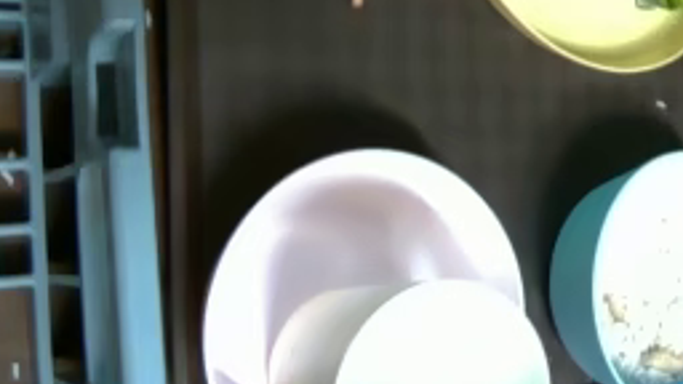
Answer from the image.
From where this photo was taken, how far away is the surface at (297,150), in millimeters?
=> about 342 millimeters
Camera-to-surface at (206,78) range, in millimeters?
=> about 329 millimeters
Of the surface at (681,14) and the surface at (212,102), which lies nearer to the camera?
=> the surface at (212,102)
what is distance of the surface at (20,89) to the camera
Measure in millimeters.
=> about 300 millimeters
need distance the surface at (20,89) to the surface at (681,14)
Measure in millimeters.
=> about 311 millimeters
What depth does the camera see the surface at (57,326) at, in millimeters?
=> about 302 millimeters
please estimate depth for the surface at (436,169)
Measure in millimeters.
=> about 313 millimeters
